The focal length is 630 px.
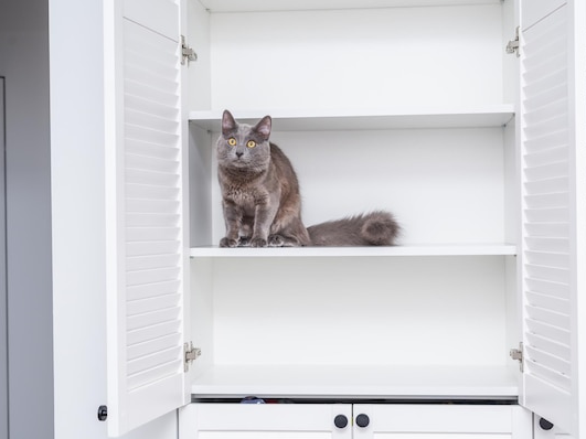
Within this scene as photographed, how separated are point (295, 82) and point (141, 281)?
31.7 inches

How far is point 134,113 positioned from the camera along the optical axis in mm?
1330

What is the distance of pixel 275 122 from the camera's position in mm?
1696

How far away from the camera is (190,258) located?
1600mm

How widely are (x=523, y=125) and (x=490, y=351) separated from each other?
68 cm

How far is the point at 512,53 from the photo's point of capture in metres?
1.57

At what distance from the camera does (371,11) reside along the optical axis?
183 cm

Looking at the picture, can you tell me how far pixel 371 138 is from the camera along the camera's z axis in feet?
5.99

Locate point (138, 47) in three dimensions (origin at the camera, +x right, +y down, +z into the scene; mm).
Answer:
(-330, -366, 1355)

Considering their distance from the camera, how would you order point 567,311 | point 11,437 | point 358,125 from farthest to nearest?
point 11,437
point 358,125
point 567,311

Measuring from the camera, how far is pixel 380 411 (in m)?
1.49

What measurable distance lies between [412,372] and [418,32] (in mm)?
953

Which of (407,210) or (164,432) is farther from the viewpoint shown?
(407,210)

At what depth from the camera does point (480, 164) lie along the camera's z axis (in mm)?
1787

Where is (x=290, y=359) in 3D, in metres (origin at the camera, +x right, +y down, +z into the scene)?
(-0.01, 0.40, 1.83)

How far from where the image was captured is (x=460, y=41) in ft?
5.90

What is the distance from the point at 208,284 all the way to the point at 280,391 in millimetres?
409

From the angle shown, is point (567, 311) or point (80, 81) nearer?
point (567, 311)

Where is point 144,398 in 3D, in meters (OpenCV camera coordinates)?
(-0.32, 0.38, 1.35)

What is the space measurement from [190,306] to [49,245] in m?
1.37

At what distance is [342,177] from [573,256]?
78 centimetres

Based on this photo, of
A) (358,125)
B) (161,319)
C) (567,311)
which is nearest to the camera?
(567,311)

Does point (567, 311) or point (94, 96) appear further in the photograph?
point (94, 96)
